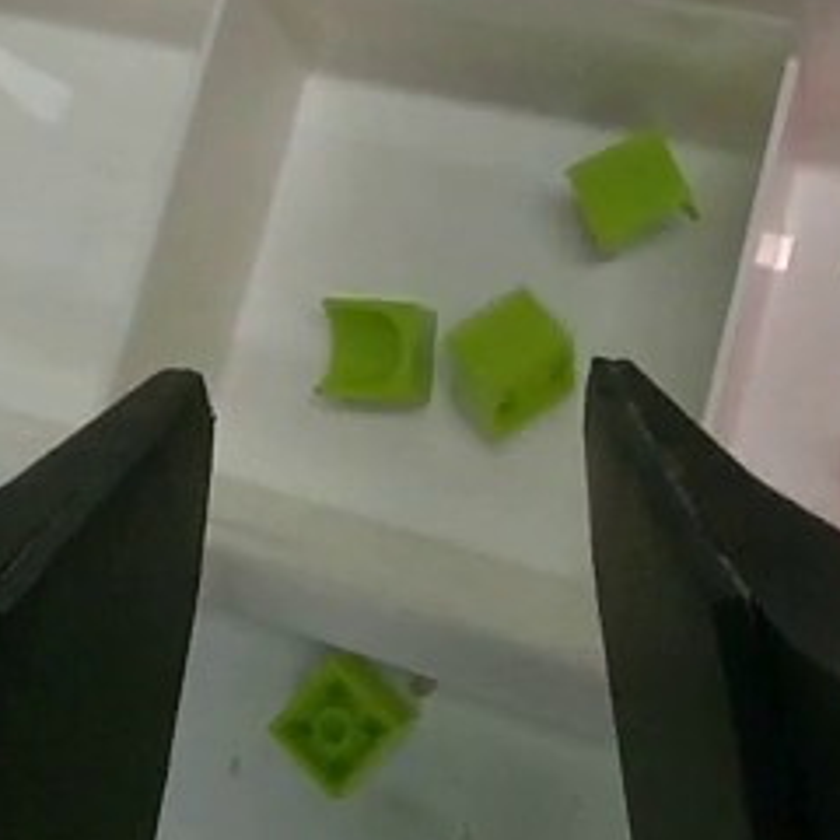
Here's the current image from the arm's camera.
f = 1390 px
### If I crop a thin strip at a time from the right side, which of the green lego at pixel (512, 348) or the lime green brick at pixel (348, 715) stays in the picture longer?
the lime green brick

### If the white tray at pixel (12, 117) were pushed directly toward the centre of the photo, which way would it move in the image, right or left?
right

